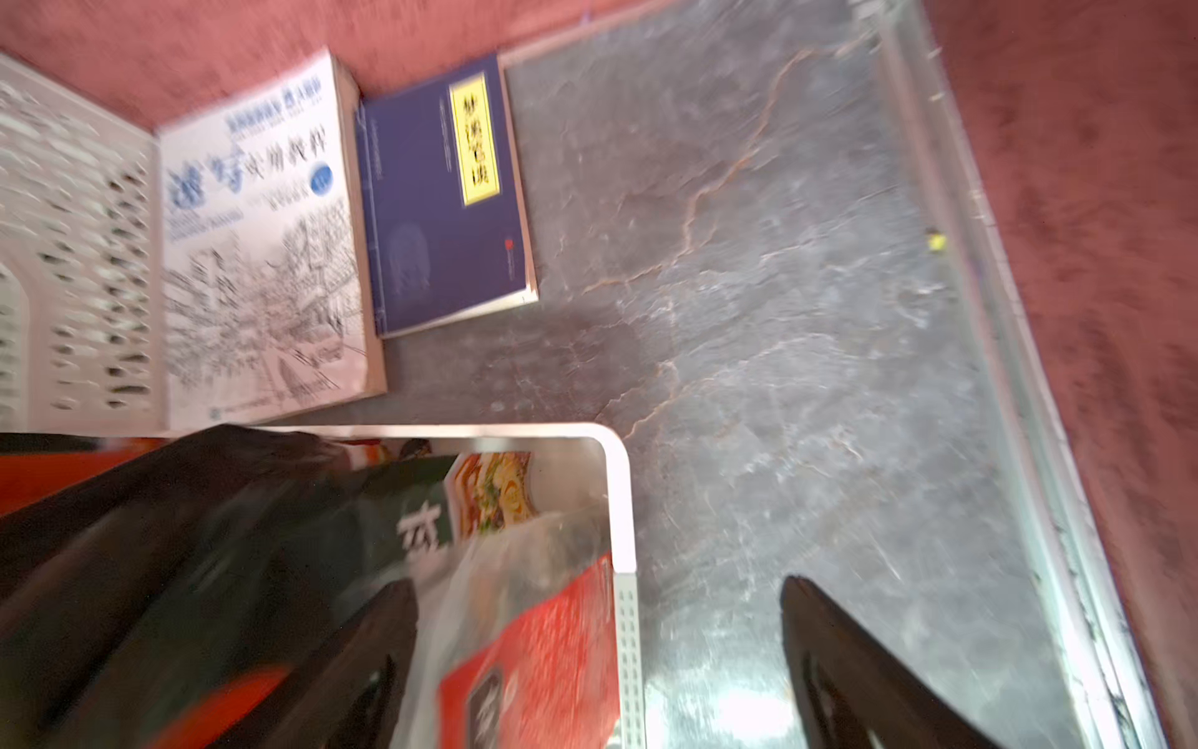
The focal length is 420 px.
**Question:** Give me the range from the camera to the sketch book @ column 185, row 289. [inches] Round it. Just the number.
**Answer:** 14

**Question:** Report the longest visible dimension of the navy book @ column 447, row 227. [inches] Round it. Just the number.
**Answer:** 7

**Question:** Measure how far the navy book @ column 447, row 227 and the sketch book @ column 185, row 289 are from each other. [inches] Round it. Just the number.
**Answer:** 9

